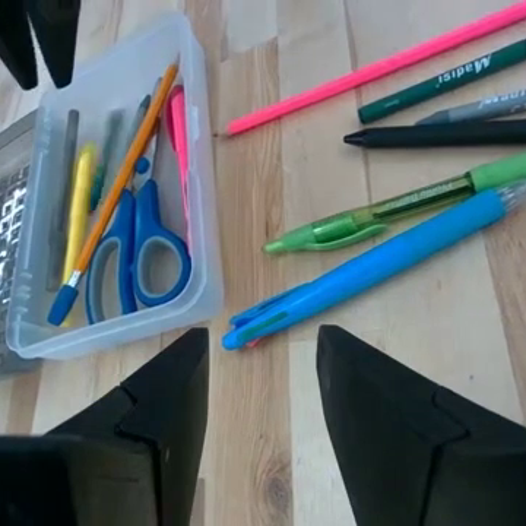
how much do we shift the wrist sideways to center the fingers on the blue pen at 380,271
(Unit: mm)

I'd say 56 millimetres to the right.

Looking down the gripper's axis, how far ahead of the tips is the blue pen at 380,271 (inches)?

3.6 inches ahead.

